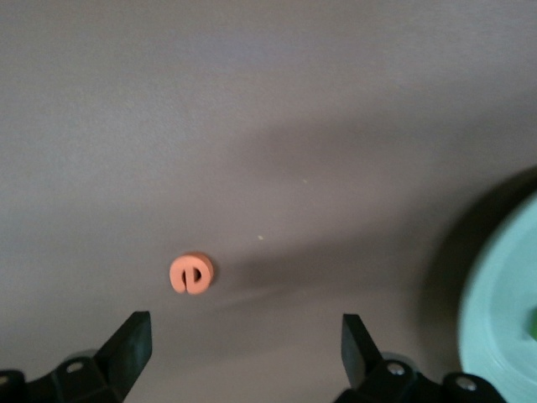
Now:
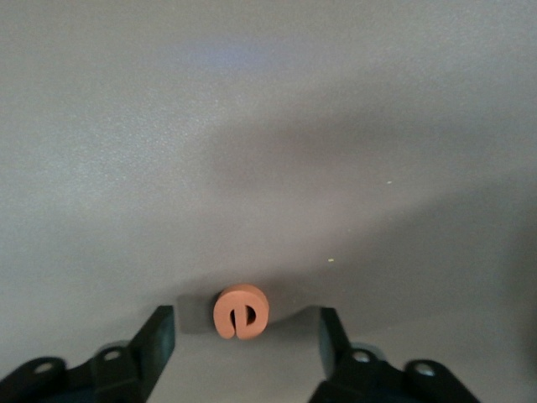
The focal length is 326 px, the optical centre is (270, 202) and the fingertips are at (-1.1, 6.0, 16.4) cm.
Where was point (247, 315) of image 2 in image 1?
[195, 275]
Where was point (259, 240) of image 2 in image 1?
[214, 221]
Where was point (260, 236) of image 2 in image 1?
[216, 218]
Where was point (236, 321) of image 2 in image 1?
[186, 280]
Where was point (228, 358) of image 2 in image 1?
[181, 308]
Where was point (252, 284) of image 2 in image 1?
[201, 252]
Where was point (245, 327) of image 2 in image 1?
[193, 284]
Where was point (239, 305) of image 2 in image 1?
[189, 267]
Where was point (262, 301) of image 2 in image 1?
[206, 266]
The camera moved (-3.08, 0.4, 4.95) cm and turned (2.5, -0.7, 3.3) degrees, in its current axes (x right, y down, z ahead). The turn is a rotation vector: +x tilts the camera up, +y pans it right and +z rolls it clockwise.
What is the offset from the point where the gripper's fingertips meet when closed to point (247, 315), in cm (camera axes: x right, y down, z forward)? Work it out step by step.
Same point in image 1: (195, 275)
Lens distortion: small
With the camera's turn undone = (195, 275) rotated by (-2.5, 0.7, -3.3) degrees = (203, 294)
Shift in x = 203 - 247 = -44 px
Pixels from centre = 203 - 270 = -67 px
Depth = (focal length · move right - pixels from centre · move ahead) / shift = (326 · (-3.08) - (-67) · 4.95) / (-44) = (-1004.08 - (-331.65)) / (-44) = -672.43 / (-44) = 15.3 cm
Right of the camera = (x - centre x) · depth / focal length = (247 - 270) · 15.3 / 326 = -1.1 cm
Down from the camera = (y - centre y) · depth / focal length = (315 - 202) · 15.3 / 326 = 5.3 cm
From the fingertips = (right, down, depth) - fingertips = (-1.1, 5.3, 15.3) - (-1.1, 6.0, 16.4) = (0.0, -0.7, -1.1) cm
If I closed now, would that point be between the fingertips? yes
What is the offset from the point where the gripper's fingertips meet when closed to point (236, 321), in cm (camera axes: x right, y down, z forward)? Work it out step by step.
Same point in image 1: (186, 280)
Lens distortion: small
With the camera's turn undone = (186, 280) rotated by (-2.5, 0.7, -3.3) degrees = (194, 300)
Shift in x = 194 - 236 = -42 px
Pixels from centre = 194 - 270 = -76 px
Depth = (focal length · move right - pixels from centre · move ahead) / shift = (326 · (-3.08) - (-76) · 4.95) / (-42) = (-1004.08 - (-376.2)) / (-42) = -627.88 / (-42) = 14.9 cm
Right of the camera = (x - centre x) · depth / focal length = (236 - 270) · 14.9 / 326 = -1.6 cm
Down from the camera = (y - centre y) · depth / focal length = (321 - 202) · 14.9 / 326 = 5.4 cm
From the fingertips = (right, down, depth) - fingertips = (-1.6, 5.4, 14.9) - (-1.1, 6.0, 16.4) = (-0.5, -0.6, -1.5) cm
If I closed now, would that point be between the fingertips? yes
